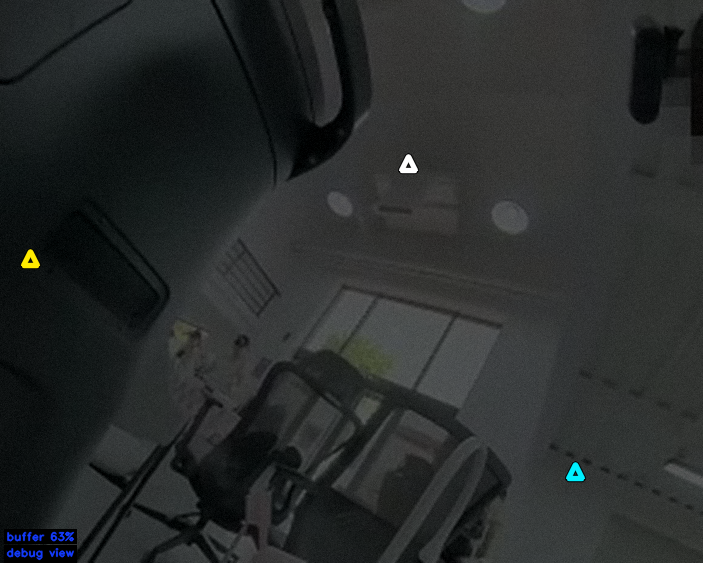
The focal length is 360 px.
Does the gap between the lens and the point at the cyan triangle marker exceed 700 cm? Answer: No.
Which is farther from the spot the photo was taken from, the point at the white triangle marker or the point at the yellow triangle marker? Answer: The point at the white triangle marker.
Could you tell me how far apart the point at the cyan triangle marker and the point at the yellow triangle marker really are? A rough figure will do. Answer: 511 cm.
